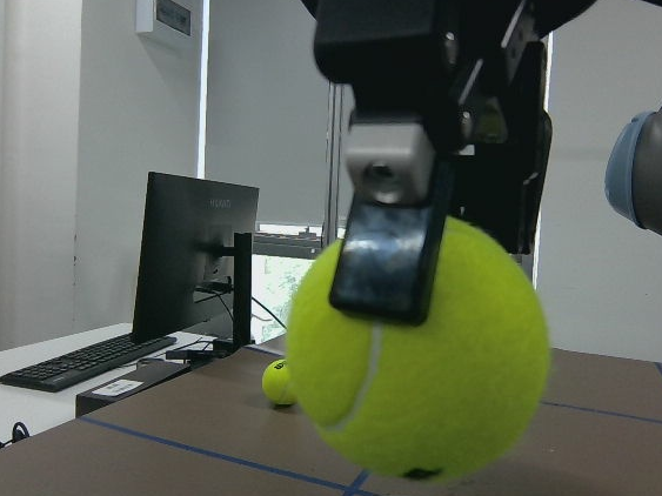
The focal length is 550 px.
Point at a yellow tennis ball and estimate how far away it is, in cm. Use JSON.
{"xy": [428, 401], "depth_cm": 12.0}
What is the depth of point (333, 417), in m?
0.13
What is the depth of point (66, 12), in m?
2.06
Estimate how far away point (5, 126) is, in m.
2.16
